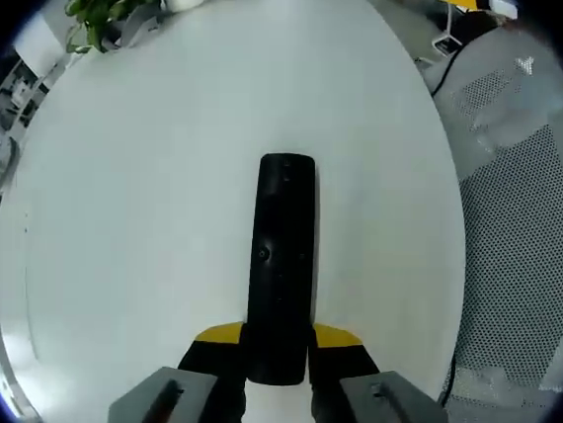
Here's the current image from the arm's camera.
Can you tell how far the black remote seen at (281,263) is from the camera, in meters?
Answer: 0.112 m
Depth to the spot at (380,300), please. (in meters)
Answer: 0.127 m
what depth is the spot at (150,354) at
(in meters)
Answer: 0.114 m
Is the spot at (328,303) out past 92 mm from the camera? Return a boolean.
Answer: true
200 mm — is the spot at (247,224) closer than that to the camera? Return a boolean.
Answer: true
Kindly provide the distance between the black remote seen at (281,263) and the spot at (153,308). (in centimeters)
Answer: 11.0 cm
